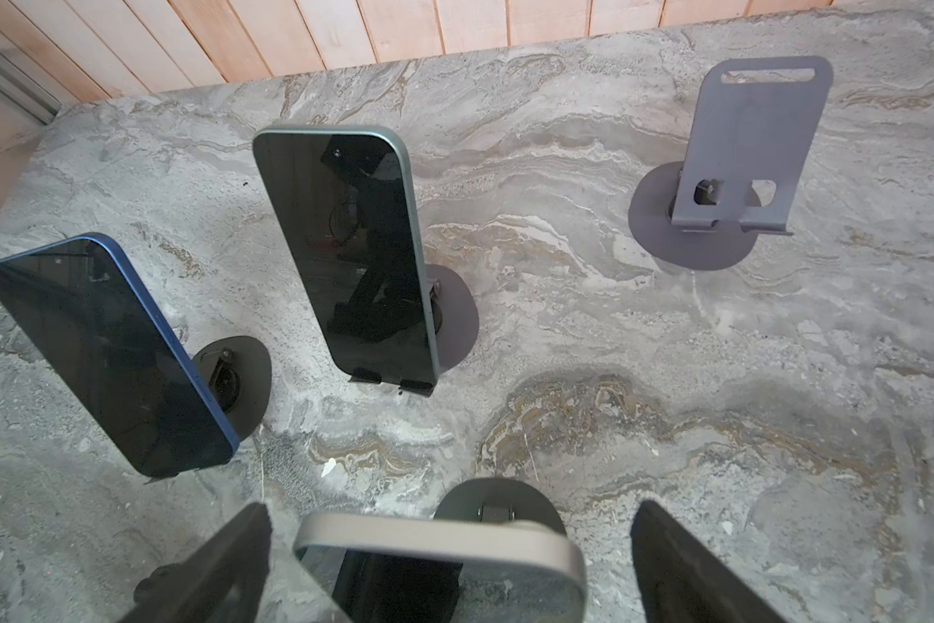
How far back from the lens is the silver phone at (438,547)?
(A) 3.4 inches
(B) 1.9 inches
(A) 3.4 inches

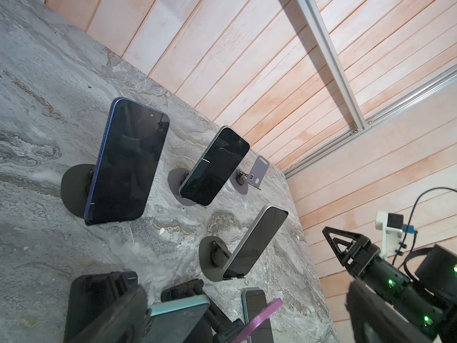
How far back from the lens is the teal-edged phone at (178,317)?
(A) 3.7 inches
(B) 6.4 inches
(B) 6.4 inches

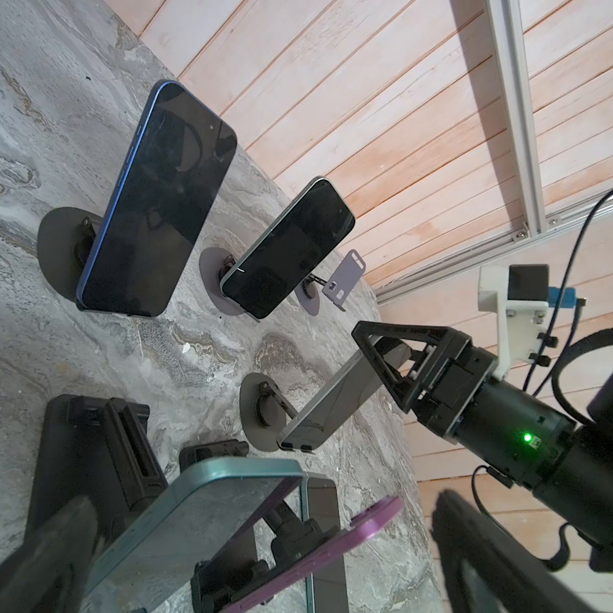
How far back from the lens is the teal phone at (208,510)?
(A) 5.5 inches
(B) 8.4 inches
(A) 5.5 inches

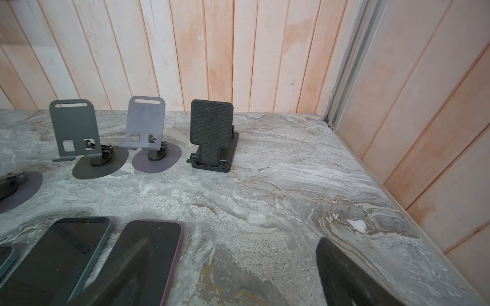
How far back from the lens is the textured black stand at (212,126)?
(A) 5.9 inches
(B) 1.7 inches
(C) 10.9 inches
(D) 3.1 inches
(C) 10.9 inches

